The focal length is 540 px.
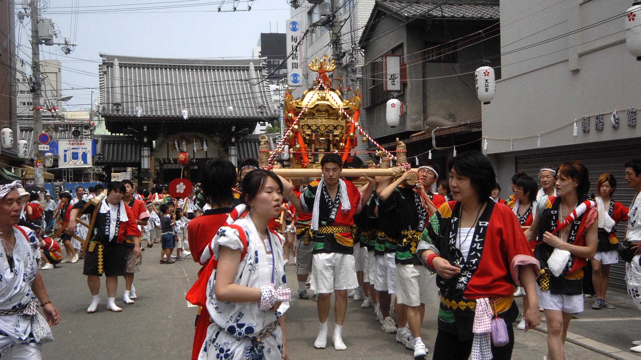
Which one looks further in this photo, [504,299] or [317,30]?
[317,30]

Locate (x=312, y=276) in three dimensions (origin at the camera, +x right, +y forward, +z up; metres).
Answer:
(-0.09, 6.18, -1.12)

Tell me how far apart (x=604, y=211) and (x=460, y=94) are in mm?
11224

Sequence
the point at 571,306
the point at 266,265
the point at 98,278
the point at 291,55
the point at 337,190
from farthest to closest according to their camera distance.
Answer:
1. the point at 291,55
2. the point at 98,278
3. the point at 337,190
4. the point at 571,306
5. the point at 266,265

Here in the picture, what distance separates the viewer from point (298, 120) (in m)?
9.19

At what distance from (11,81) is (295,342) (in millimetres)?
27030

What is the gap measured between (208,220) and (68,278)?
30.3ft

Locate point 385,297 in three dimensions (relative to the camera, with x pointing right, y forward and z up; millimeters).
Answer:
(835, 6930, -1521)

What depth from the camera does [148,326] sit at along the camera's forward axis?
7.41 metres

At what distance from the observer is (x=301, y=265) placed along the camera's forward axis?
27.5 ft

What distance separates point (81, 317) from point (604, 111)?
955cm

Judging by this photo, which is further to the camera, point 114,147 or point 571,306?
point 114,147

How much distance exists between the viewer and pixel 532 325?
11.0 ft

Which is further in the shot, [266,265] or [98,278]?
[98,278]

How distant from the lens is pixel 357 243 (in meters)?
8.21

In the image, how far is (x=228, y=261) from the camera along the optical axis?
9.78 feet

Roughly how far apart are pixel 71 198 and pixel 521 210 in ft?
45.3

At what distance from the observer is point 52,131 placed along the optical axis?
3528 centimetres

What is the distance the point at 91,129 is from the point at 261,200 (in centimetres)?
3057

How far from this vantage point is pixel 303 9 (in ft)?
98.2

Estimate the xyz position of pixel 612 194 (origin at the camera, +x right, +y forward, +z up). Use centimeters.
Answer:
(516, 946, -25)

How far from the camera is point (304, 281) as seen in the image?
875 centimetres

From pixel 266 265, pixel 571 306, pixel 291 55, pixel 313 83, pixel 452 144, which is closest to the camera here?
pixel 266 265
